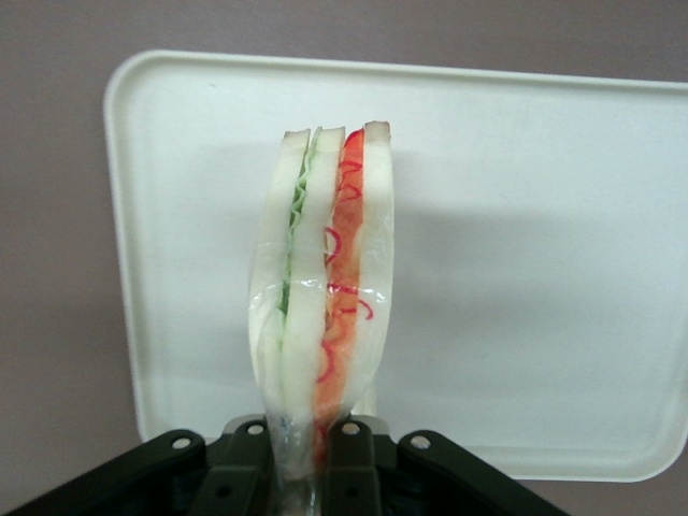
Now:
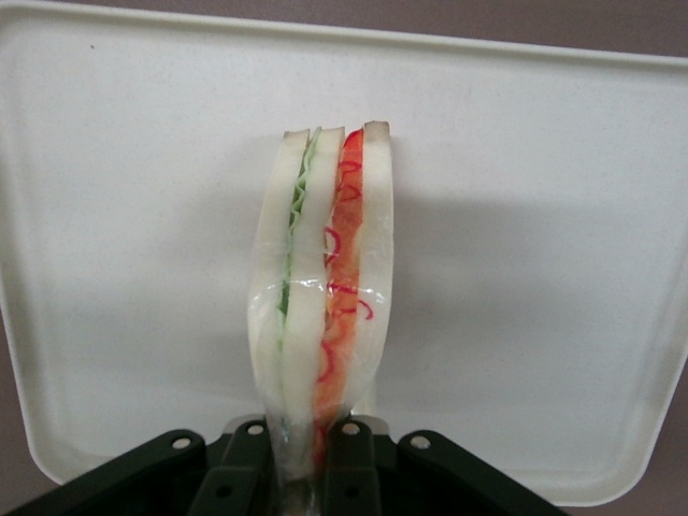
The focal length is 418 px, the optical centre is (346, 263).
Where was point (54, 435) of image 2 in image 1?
[160, 417]
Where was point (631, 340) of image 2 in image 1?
[668, 329]
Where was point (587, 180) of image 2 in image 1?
[628, 189]
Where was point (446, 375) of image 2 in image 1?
[503, 362]
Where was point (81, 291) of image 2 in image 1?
[191, 291]
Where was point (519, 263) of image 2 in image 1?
[569, 262]
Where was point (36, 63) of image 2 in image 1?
[169, 102]
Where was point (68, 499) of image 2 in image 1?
on the gripper
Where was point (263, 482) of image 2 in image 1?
on the gripper
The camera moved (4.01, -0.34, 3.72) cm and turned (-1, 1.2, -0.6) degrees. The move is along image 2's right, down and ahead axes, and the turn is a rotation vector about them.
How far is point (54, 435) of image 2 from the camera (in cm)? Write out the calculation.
Match in image 1: (160, 417)
Lens distortion: small
With the camera's turn undone = (160, 417) rotated by (1, -1.2, 0.6) degrees = (149, 408)
Shift in x = 149 − 54 = 95 px
Pixels from centre = 149 − 346 = -197 px
Depth = (focal length × move right − pixels from centre × move ahead) ÷ shift = (418 × 4.01 − (-197) × 3.72) ÷ 95 = (1676.18 − (-732.84)) ÷ 95 = 2409.02 ÷ 95 = 25.4 cm
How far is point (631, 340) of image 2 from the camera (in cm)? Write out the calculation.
Match in image 1: (668, 329)
Lens distortion: small
With the camera's turn undone = (668, 329) rotated by (1, -1.2, 0.6) degrees = (653, 324)
Shift in x = 653 − 631 = 22 px
Pixels from centre = 653 − 346 = 307 px
Depth = (focal length × move right − pixels from centre × move ahead) ÷ shift = (418 × 4.01 − 307 × 3.72) ÷ 22 = (1676.18 − 1142.04) ÷ 22 = 534.14 ÷ 22 = 24.3 cm
